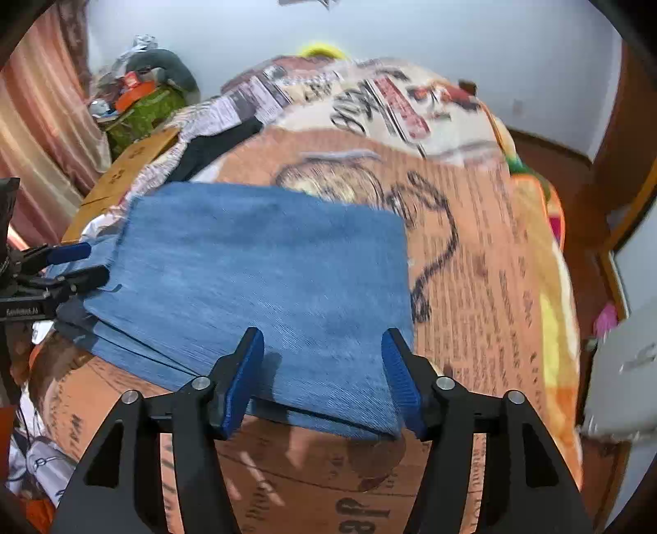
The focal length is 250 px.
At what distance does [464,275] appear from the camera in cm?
22.5

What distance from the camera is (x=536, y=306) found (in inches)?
7.74

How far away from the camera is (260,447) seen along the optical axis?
4.17 inches

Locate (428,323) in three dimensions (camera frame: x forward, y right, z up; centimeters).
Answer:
(19.2, 8.8, -4.1)

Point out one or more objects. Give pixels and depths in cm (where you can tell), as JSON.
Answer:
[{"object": "curtain", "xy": [37, 123]}, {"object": "flattened cardboard box", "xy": [122, 173], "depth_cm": 61.2}]

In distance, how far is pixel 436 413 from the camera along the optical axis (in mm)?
63

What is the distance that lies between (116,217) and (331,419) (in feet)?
1.833

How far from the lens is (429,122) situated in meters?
0.353

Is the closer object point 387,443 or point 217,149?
point 387,443

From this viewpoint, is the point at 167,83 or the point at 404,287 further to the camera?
the point at 167,83

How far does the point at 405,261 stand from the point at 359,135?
24.2cm

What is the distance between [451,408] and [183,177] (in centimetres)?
52.8

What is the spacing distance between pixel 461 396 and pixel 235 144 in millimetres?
495

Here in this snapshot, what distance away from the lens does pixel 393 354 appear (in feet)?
0.326

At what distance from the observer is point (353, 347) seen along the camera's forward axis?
14.4 cm

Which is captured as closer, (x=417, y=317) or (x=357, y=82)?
(x=417, y=317)

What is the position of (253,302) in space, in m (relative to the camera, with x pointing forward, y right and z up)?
(0.163, -0.044, -0.019)

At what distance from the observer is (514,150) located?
301mm
